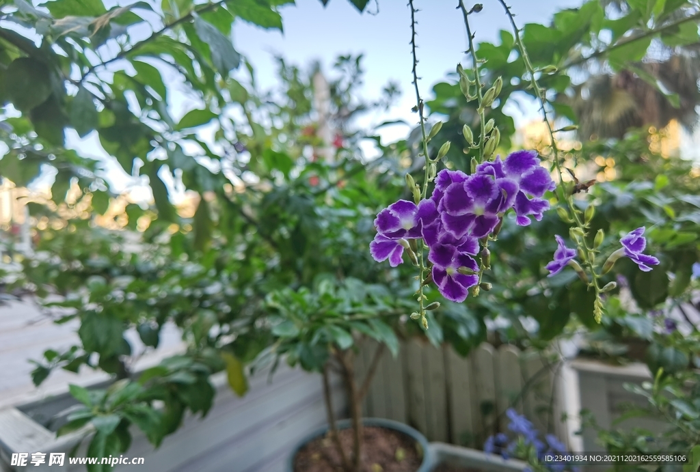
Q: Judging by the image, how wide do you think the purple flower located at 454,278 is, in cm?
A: 1.8 centimeters
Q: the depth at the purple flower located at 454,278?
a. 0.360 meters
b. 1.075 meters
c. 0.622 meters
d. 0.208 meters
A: d
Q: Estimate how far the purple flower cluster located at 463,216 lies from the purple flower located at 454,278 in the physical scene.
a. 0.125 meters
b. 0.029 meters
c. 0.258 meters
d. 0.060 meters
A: b
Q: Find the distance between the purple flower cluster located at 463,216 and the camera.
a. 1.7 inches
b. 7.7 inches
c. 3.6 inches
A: b
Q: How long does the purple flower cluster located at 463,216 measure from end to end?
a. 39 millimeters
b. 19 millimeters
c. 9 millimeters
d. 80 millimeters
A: d
